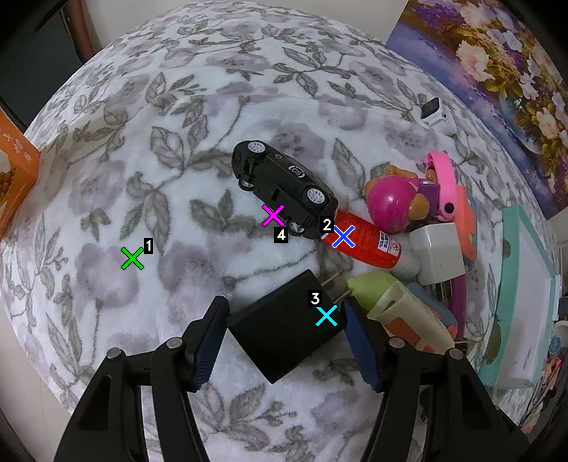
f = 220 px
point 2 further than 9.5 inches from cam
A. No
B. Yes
A. No
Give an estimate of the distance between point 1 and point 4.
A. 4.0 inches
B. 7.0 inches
A. 4.0 inches
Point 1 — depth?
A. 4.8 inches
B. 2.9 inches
A. 4.8 inches
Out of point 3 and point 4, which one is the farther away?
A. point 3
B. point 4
B. point 4
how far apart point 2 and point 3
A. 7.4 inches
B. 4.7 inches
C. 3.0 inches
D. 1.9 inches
D. 1.9 inches
